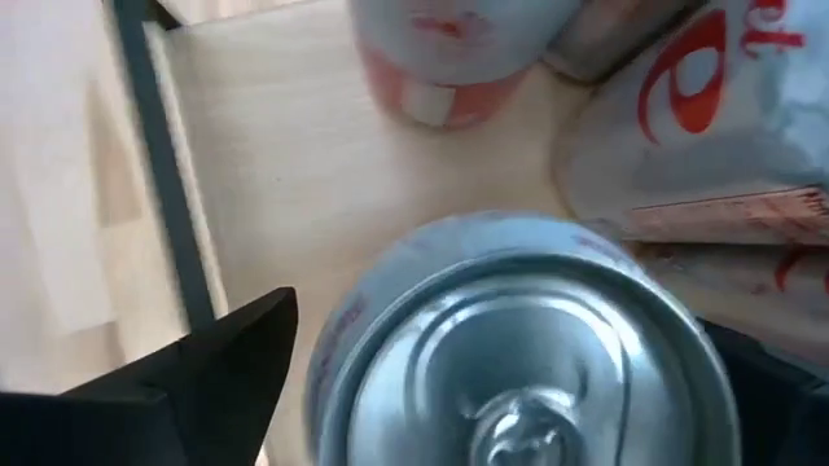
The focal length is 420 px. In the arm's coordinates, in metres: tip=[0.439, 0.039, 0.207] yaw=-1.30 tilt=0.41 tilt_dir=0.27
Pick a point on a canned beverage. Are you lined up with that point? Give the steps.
Canned beverage: pixel (518, 350)
Spot straight below the gripper: (463, 304)
Gap right in the picture ≈ 0.003 m
Gap up in the picture ≈ 0.000 m
Picture right, in the arm's axes = (cos(yaw), sin(yaw)) = (cos(-1.30), sin(-1.30)) = (0.267, -0.964)
Picture up, in the arm's axes = (-sin(yaw), cos(yaw)) = (0.964, 0.267)
Move = gap right · picture right + gap up · picture up = 0.003 · (0.267, -0.964) + 0.000 · (0.964, 0.267) = (0.001, -0.003) m
Target = tip + move = (0.439, 0.039) + (0.001, -0.003) = (0.440, 0.036) m
Length of the move = √(0.001² + (-0.003)²) = 0.003 m
Lined up (within 0.02 m)? 0.003 < 0.02, so yes
